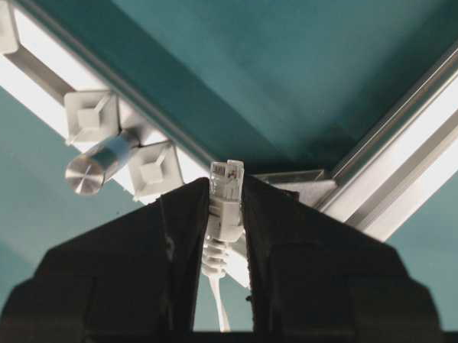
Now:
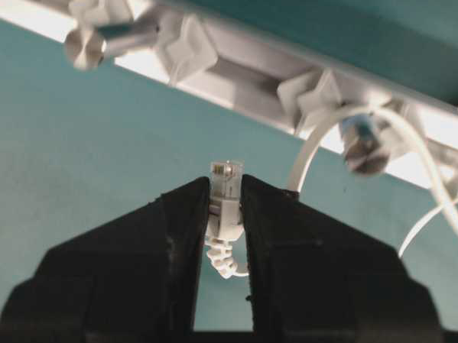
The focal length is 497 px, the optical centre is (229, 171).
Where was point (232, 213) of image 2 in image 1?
moved
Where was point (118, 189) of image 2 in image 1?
out of view
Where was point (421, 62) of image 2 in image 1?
[211, 122]
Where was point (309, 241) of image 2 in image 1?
on the gripper
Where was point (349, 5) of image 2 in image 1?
[164, 52]
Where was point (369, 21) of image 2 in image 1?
[178, 71]
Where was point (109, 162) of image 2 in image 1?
out of view
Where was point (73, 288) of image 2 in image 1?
on the gripper
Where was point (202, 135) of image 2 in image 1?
[0, 120]
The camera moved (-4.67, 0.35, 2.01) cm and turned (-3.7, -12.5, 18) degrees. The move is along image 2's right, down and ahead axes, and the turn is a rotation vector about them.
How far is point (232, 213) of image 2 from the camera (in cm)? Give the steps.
Same point in image 1: it moved, so can't triangulate
Depth by eye ≈ 15.9 cm
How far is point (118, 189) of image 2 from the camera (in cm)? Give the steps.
Same point in image 1: out of view, so can't triangulate
Depth by eye ≈ 24.2 cm
